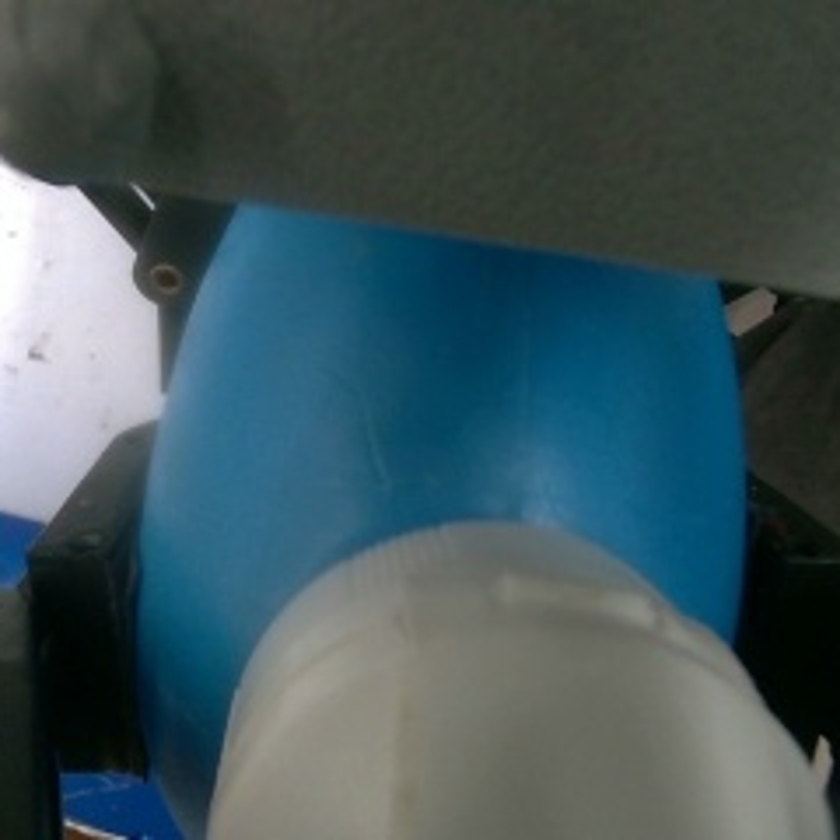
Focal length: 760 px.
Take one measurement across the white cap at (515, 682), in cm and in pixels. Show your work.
Physical span ≈ 3.6 cm
Edge pixels: (243, 682), (747, 682)
Span in pixels = 747 - 243 = 504 px
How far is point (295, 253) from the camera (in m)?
0.071
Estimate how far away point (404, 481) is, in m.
0.065
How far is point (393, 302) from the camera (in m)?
0.067
